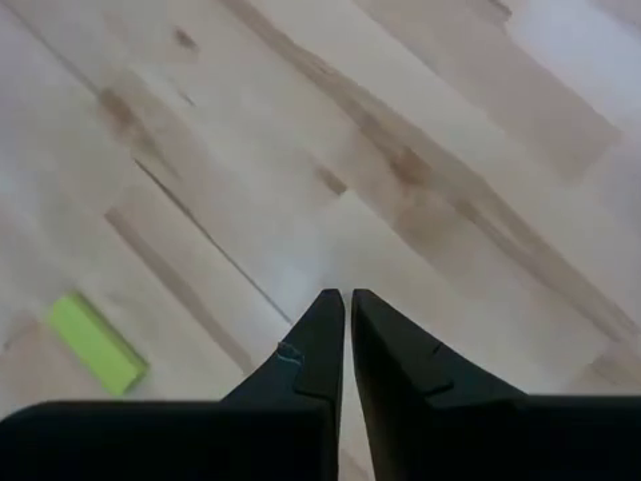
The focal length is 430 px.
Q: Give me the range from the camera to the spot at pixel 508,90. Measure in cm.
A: 26.3 cm
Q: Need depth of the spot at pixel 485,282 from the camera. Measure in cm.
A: 26.1 cm
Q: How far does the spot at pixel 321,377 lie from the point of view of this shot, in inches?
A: 2.5 in
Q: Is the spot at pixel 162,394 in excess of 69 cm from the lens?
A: no
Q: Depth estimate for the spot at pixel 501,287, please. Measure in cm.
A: 25.9 cm
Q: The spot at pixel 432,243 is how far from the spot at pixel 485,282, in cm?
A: 3.9 cm
